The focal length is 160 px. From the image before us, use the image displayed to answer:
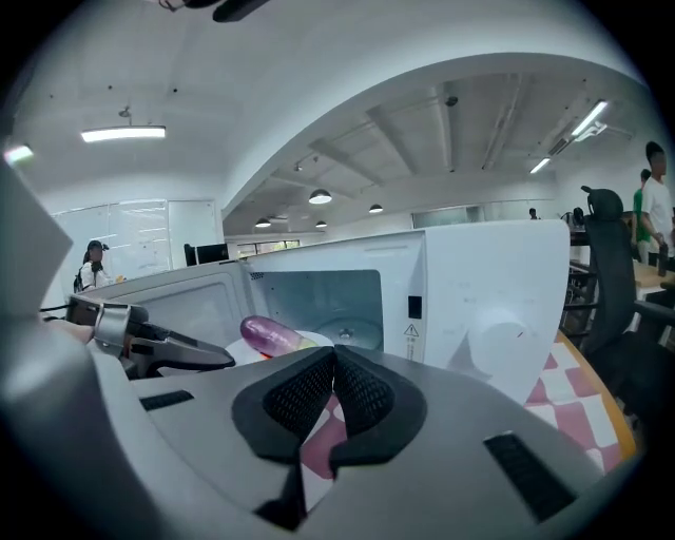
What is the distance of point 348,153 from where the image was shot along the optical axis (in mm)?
3878

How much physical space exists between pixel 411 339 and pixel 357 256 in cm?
9.8

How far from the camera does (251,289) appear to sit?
32.1 centimetres

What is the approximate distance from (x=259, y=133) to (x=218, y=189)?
1.805m

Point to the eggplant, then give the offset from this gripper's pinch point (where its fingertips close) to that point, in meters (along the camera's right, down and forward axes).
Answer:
(268, 333), offset (-0.081, 0.037, 0.090)

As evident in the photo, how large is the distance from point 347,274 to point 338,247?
0.973 feet

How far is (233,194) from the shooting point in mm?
2462

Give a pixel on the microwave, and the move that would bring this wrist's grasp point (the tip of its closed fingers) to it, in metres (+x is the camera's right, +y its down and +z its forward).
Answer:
[476, 307], offset (0.101, -0.026, -0.022)

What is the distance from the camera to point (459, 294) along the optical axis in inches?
3.54

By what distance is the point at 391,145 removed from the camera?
11.732 feet

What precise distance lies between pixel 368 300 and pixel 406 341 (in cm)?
28.5

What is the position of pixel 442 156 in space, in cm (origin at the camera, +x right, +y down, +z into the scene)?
(348.0, -355.9, 396.4)

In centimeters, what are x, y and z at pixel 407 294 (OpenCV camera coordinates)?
(6.6, 2.5, 13.6)

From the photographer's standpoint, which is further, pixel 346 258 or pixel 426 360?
pixel 346 258

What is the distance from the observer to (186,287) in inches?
8.96

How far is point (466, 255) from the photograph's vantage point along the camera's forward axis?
0.277 ft

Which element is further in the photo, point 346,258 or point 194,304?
point 194,304

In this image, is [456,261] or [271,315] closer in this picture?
[456,261]

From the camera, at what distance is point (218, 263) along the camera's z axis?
0.903ft
